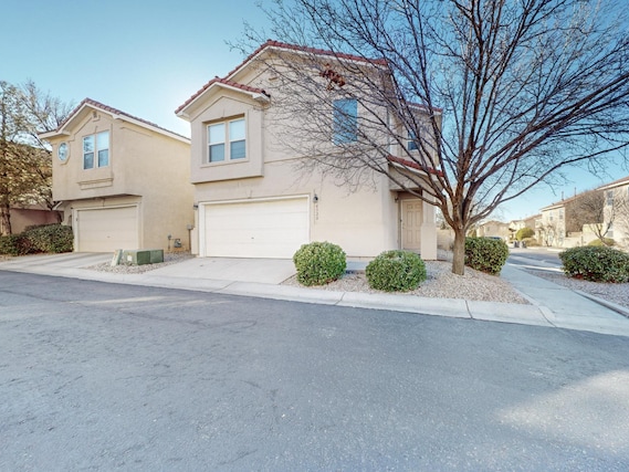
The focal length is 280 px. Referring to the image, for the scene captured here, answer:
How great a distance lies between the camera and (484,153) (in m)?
7.53

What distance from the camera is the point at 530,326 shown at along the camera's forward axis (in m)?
4.75

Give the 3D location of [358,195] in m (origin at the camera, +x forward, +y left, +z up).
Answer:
(9.71, -1.49, 1.41)

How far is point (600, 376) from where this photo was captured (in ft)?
10.4

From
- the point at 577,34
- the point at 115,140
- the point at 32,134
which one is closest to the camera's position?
the point at 577,34

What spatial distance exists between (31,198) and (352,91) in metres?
19.1

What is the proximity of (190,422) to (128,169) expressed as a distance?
13052 mm

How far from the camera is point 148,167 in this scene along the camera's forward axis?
42.3 ft

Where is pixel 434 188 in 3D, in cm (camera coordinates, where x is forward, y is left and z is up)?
(736, -307, 122)

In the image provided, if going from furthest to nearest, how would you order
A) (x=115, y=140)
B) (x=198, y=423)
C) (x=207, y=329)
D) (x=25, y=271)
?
(x=115, y=140), (x=25, y=271), (x=207, y=329), (x=198, y=423)

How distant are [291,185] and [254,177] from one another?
1501 mm

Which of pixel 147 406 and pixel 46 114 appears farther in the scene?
pixel 46 114

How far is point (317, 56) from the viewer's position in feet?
22.2

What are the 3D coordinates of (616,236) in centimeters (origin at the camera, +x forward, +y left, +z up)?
(2621, -2649, 1)

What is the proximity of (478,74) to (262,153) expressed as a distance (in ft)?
22.5

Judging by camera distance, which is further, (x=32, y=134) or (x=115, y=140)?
(x=32, y=134)

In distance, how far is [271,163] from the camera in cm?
1040

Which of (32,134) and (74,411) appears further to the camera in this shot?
(32,134)

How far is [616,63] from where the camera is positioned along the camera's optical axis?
19.5 ft

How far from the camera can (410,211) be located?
482 inches

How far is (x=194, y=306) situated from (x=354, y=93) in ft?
21.1

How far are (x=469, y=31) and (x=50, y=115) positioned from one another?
21.7 m

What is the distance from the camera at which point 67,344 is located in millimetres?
3552
